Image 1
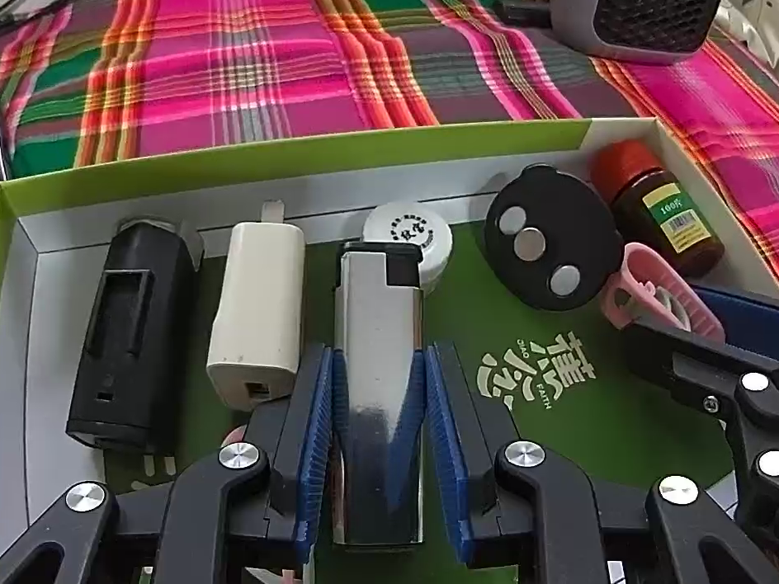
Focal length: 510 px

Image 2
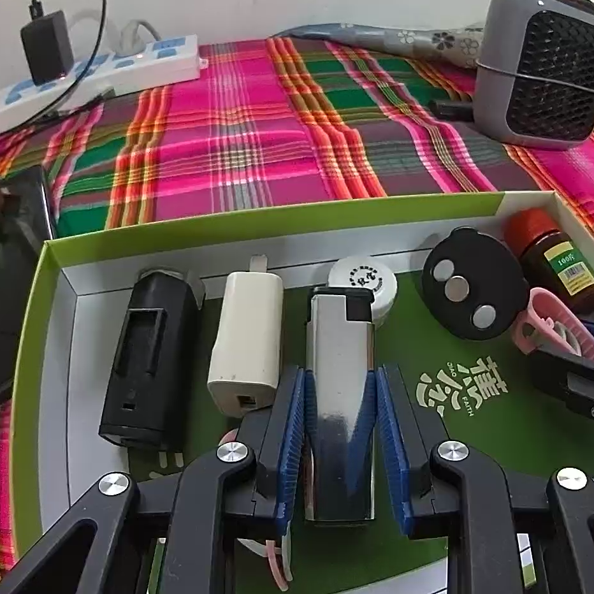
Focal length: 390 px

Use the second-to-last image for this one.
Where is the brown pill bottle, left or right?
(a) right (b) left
(a)
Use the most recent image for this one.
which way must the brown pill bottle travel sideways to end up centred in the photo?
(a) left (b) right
(a)
